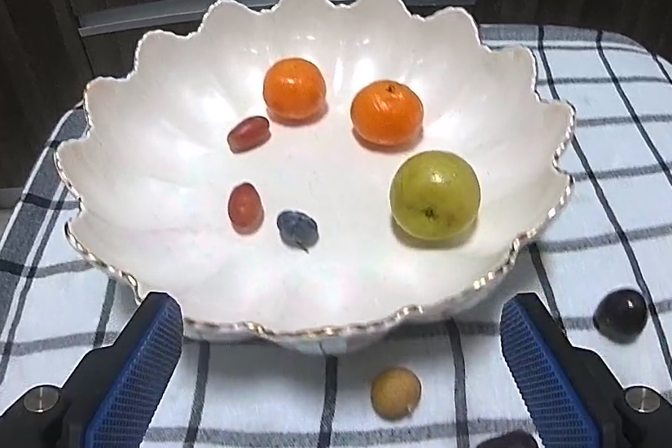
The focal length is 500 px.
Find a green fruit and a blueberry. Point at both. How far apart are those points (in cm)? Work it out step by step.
Green fruit: at (433, 195), depth ≈ 24.7 cm
Blueberry: at (298, 227), depth ≈ 26.3 cm
Offset in the image plane ≈ 7.1 cm
Depth offset = 26.3 − 24.7 = 1.6 cm
Straight-line distance = √(offset in the image plane² + depth offset²) = √(7.1² + 1.6²) = 7.3 cm
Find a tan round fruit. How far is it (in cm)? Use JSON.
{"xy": [395, 392], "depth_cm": 19.9}
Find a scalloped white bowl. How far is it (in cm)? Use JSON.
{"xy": [120, 184], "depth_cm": 27.1}
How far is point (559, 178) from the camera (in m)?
0.222
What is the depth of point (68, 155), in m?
0.243
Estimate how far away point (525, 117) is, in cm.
28.5
